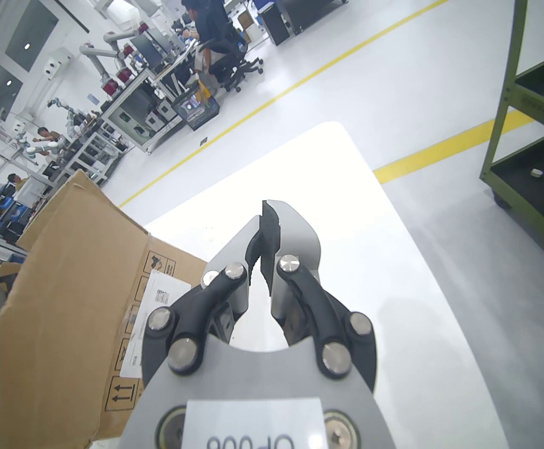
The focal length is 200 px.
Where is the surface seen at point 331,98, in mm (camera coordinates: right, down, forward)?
(515, -935, 1557)

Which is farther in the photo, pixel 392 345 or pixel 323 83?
pixel 323 83

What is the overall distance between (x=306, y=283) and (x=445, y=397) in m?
0.227

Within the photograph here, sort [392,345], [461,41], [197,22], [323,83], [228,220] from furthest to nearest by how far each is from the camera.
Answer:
1. [197,22]
2. [323,83]
3. [461,41]
4. [228,220]
5. [392,345]

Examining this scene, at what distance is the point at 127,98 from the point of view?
3.025 metres

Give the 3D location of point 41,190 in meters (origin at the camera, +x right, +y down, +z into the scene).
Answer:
(-4.964, -0.618, 4.198)

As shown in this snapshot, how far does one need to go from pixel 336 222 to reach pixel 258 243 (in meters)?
0.240

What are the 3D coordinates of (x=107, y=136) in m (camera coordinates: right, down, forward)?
(-3.698, -1.916, 4.585)

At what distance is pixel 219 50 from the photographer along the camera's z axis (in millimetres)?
2441

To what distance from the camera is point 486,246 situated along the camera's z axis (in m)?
0.644

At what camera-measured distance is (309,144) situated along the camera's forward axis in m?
0.455

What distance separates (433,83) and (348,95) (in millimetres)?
535

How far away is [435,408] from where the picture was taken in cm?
16.8

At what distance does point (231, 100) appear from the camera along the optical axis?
8.836 ft

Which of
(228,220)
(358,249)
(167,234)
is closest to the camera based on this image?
(358,249)

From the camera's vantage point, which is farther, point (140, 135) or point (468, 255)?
point (140, 135)

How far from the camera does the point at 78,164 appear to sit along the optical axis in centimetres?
424.9

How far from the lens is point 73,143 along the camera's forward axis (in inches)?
161.51

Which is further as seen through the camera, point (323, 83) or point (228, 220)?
point (323, 83)

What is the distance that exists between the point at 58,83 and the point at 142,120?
129.24 inches

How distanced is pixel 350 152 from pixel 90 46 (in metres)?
4.171

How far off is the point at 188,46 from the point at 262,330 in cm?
364.8

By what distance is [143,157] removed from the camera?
3.607 metres
